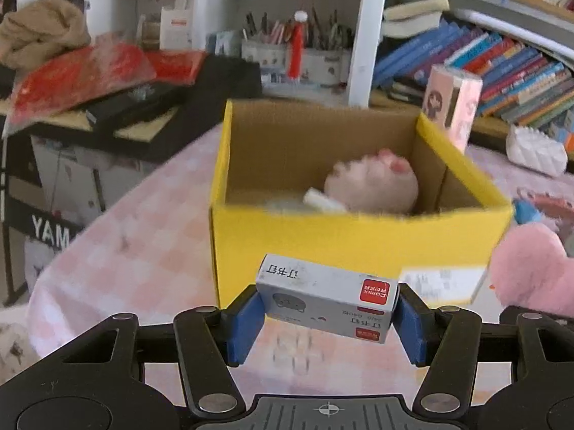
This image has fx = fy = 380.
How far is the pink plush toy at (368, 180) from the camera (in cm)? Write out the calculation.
Actual span ≈ 10.2 cm
Edges: (326, 180), (417, 182)
Span in pixels = √((417 - 326)² + (182 - 180)²) = 91 px
Distance = focal length · actual span / span in pixels = 380 · 10.2 / 91 = 42.6 cm
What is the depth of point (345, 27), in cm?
88.6
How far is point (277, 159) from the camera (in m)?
0.452
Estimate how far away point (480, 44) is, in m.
0.706
